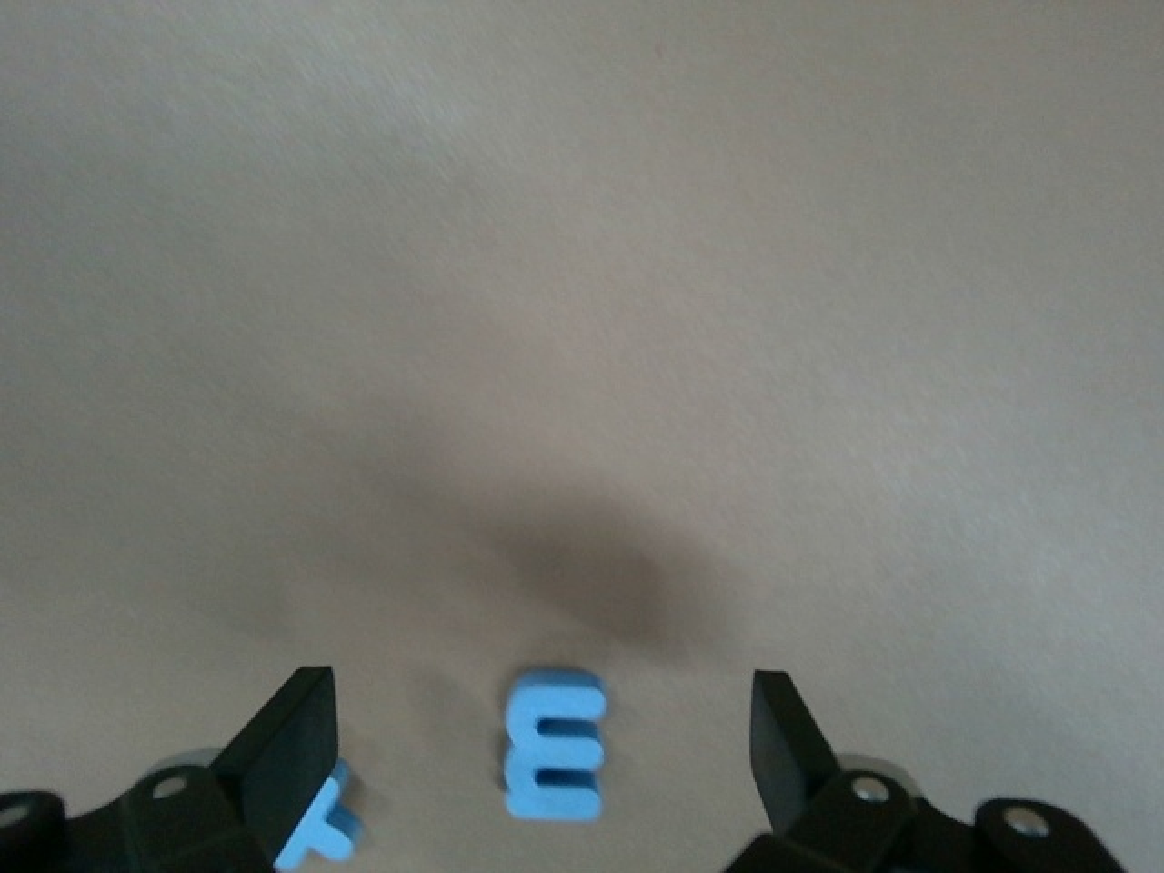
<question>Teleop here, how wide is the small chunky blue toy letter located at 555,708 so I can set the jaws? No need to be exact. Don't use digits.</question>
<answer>Twenty-two millimetres</answer>
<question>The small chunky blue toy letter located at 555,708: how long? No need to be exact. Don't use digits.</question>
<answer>Thirty-seven millimetres</answer>
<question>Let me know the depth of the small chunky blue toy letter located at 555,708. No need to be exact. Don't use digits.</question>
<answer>One hundred seventy millimetres</answer>
